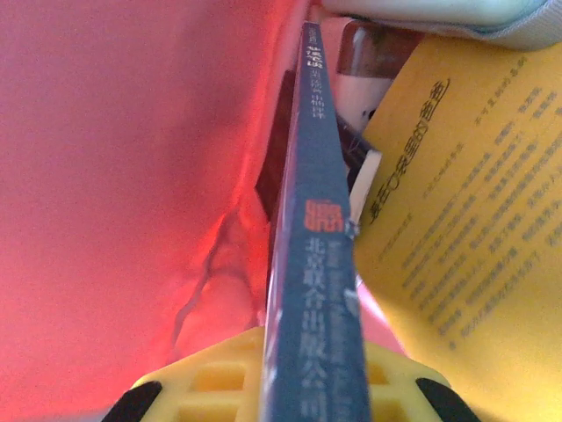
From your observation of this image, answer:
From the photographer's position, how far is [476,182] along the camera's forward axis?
0.150 meters

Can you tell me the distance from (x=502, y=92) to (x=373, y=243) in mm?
102

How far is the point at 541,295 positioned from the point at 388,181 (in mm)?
99

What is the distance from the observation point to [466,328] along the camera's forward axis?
14.4 cm

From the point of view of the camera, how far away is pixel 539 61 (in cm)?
13.3

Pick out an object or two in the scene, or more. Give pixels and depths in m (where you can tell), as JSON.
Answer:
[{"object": "yellow printed paper booklet", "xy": [456, 247], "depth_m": 0.154}, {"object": "student bag", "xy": [133, 176]}, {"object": "dark blue book", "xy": [311, 220], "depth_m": 0.064}]

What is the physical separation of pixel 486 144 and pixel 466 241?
4.3cm

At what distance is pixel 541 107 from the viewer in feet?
0.428

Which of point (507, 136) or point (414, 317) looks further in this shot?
point (414, 317)

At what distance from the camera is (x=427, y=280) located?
0.166 m

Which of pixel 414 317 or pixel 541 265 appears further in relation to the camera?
pixel 414 317

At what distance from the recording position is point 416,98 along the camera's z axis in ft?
0.629

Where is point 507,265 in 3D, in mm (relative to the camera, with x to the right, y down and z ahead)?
(88, 21, 132)

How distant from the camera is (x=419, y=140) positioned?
0.607 ft

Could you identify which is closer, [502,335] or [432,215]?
[502,335]

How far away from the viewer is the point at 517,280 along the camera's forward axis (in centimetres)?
12.8

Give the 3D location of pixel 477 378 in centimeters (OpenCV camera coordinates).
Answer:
(7.8, 6.7, 13.6)

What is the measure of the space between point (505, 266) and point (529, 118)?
0.195 ft
